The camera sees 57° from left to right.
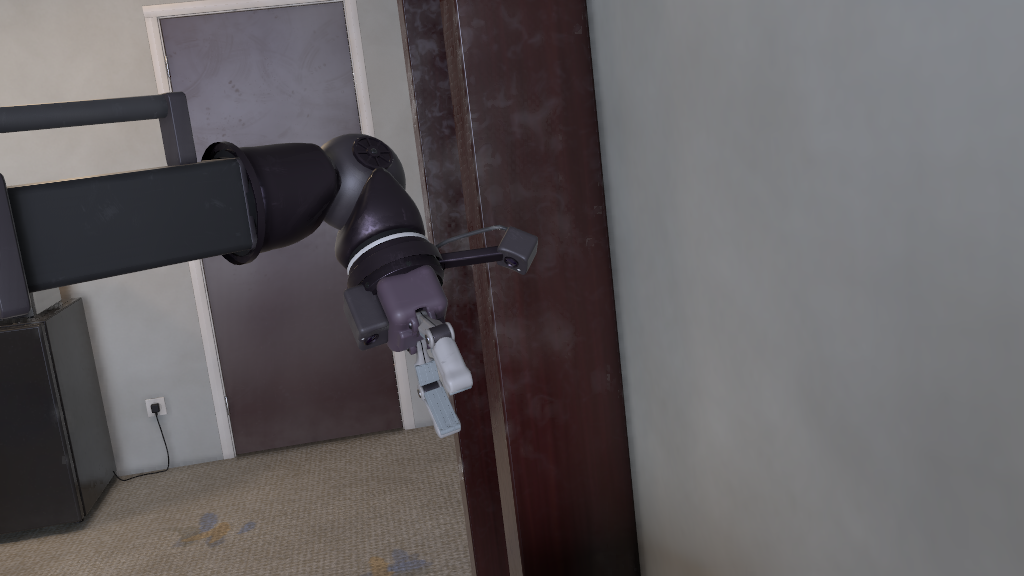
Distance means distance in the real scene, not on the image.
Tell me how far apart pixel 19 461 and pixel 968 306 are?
3816mm

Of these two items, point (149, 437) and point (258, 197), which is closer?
point (258, 197)

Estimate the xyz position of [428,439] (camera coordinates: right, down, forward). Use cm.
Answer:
(-38.5, 69.8, 434.0)

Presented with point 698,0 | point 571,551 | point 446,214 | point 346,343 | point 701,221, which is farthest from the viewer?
point 346,343

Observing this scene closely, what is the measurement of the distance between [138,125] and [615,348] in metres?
3.236

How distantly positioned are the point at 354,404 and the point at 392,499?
0.866m

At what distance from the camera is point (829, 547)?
860 millimetres

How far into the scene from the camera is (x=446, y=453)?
4.133 metres

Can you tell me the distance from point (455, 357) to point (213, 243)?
0.171 m

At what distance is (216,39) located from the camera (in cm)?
409.8

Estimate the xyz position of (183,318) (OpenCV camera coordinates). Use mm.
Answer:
(-1484, 138, 4254)

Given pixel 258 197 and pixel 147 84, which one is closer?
pixel 258 197

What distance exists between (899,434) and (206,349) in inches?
155.96

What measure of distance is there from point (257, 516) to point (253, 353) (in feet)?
2.994

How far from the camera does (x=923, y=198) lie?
640 millimetres

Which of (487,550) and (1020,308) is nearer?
(1020,308)

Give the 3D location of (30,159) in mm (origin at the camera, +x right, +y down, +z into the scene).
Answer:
(-2064, -551, 4038)

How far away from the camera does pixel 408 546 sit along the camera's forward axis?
10.732ft

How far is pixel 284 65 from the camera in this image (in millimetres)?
4163

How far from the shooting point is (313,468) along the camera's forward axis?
4137 mm

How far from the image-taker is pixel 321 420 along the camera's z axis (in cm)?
445.4

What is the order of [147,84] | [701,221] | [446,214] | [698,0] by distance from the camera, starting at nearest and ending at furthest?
[698,0]
[701,221]
[446,214]
[147,84]

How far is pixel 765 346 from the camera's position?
93.9cm
